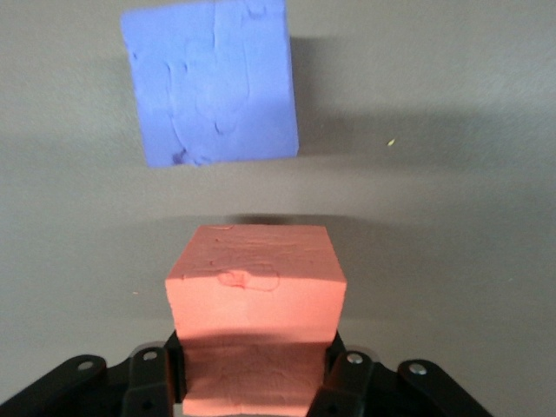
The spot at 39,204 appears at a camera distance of 8 inches.
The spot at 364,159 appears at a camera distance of 7 inches.
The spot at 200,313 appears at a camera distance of 5 inches.
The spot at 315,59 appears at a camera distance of 7 inches.
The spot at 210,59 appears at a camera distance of 5 inches.
